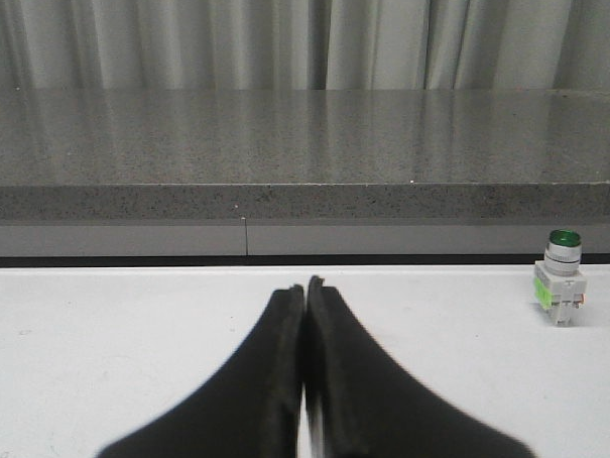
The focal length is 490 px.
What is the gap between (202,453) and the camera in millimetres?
59

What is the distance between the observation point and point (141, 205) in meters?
0.513

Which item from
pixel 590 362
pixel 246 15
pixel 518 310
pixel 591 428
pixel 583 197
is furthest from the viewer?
pixel 246 15

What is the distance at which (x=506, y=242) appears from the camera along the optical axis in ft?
1.775

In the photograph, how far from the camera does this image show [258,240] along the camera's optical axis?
1.776 ft

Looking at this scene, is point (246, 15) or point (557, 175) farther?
point (246, 15)

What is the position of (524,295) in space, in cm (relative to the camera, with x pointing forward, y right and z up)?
(49.3, 21.6, -6.5)

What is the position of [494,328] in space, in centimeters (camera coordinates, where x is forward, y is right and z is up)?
(44.4, 16.7, -8.7)

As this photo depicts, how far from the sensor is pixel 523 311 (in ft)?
1.535

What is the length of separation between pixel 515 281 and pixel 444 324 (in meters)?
0.118

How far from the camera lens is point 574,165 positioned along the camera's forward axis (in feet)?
1.833

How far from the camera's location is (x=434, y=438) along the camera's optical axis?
0.062 metres

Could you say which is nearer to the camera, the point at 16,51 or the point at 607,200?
the point at 607,200

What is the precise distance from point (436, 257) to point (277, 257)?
6.92 inches

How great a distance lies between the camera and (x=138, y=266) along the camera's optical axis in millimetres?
558

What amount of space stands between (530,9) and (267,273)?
0.885 meters

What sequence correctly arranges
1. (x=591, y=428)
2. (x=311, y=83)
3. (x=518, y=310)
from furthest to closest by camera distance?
(x=311, y=83) → (x=518, y=310) → (x=591, y=428)

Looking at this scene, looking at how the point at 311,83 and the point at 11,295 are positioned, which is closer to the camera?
the point at 11,295

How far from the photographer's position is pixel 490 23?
3.409ft

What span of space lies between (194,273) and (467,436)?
0.490 metres

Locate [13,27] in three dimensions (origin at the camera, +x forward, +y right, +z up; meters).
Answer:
(1.028, -0.613, 0.423)

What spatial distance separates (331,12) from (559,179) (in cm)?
65.0

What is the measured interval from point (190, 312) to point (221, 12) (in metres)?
0.757
